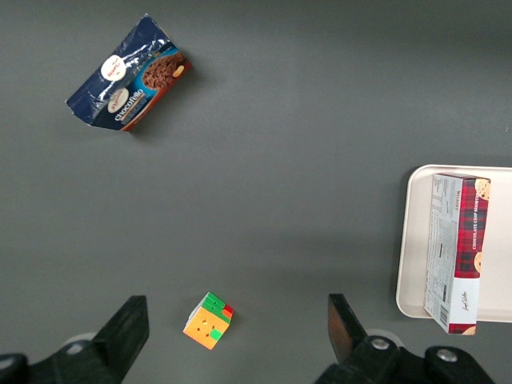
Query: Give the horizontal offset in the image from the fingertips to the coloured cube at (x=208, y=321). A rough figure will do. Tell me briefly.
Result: My estimate is 67 mm to the left.
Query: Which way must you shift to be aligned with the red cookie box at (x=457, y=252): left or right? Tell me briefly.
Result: Confirmed: right.
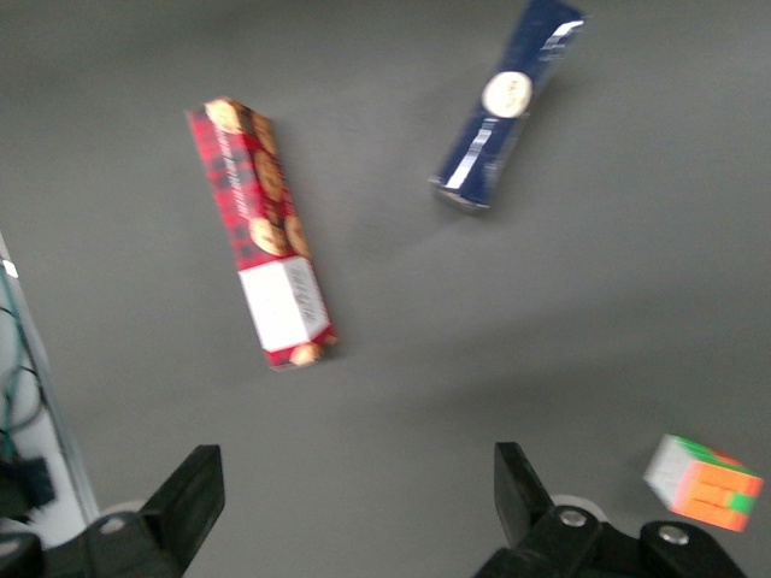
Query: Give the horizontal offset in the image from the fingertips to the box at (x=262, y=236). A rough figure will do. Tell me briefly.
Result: My estimate is 98 mm to the left.
